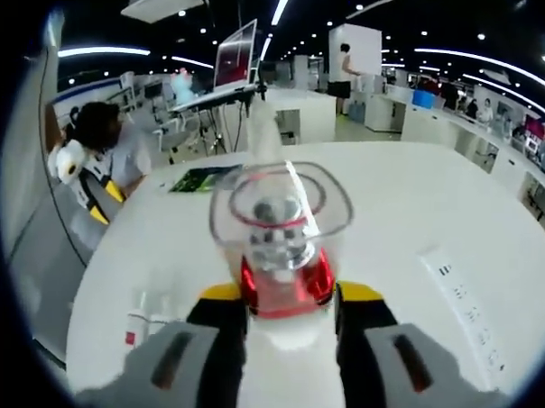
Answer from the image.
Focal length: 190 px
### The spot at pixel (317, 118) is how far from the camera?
1.79 metres

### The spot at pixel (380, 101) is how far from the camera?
2.67 metres

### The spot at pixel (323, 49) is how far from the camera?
3.92 metres

